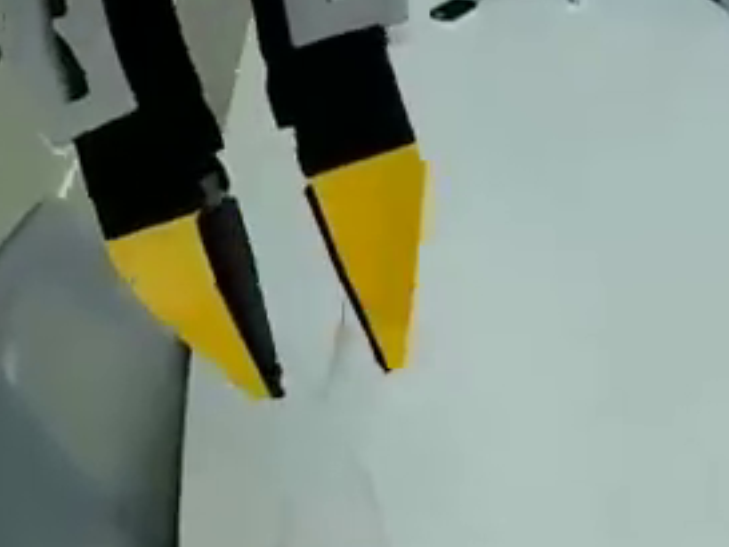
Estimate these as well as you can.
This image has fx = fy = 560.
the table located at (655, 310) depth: 477 mm
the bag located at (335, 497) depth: 353 mm
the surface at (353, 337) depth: 436 mm
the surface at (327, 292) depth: 463 mm
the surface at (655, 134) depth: 677 mm
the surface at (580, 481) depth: 368 mm
